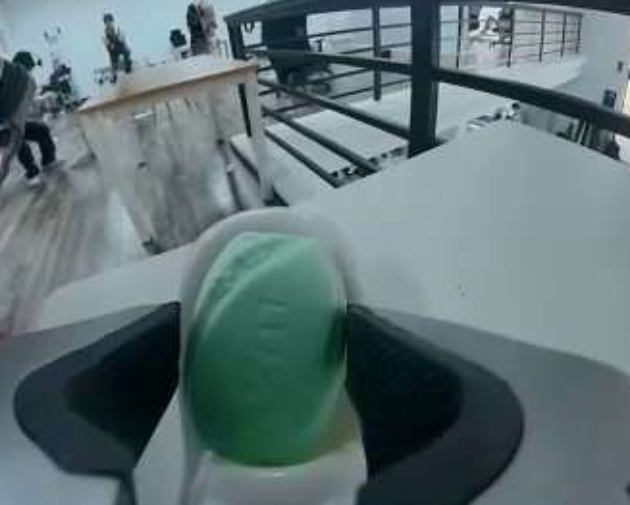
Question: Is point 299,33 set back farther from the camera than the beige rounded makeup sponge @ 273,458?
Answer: I don't see any beige rounded makeup sponge in this image.

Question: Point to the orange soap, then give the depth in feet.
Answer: I can't find the orange soap in this picture.

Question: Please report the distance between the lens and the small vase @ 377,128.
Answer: I can't tell, because I don't see any small vase.

Question: What's the depth to point 486,49?
Answer: Measured from the camera, point 486,49 is 12.4ft away.

Question: Find the soap and give the pixel.
Answer: 262,328

Question: Point 517,203 and point 158,199: distance?
Answer: The segment joining point 517,203 and point 158,199 has a length of 6.9ft.

